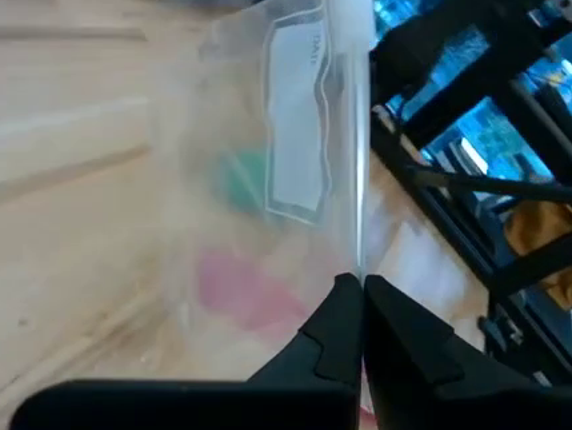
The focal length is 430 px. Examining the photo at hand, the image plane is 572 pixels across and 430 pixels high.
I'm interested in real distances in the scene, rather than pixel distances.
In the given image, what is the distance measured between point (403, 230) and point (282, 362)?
2.017 ft

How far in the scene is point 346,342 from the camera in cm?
6.9

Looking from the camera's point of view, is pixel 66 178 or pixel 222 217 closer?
pixel 66 178

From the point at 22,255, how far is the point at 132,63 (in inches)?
9.51

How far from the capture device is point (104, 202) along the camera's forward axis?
334 millimetres

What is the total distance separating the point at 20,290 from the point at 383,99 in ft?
1.726

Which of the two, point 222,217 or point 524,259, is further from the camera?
point 524,259

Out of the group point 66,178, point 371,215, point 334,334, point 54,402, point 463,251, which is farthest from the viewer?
point 463,251

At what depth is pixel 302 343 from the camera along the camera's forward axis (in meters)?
0.069

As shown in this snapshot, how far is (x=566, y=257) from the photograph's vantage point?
1.966 ft

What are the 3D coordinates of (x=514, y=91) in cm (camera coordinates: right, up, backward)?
(47.5, 25.7, -87.1)

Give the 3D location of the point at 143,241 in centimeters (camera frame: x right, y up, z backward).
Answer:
(-11.0, -2.0, -34.1)

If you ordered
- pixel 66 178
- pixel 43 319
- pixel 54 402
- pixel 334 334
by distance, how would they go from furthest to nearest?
pixel 66 178
pixel 43 319
pixel 334 334
pixel 54 402

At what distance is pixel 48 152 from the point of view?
32.2 cm

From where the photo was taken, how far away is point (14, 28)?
1.182 ft

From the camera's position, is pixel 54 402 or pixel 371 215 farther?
pixel 371 215

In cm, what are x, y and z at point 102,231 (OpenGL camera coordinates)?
(-13.3, -1.2, -32.0)

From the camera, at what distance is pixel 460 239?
2.324 feet

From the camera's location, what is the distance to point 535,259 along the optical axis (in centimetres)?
62.6

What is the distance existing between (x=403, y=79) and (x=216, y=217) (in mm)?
377

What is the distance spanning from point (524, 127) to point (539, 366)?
49.2cm

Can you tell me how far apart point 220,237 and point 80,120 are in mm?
148

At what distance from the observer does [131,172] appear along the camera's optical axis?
36.7cm
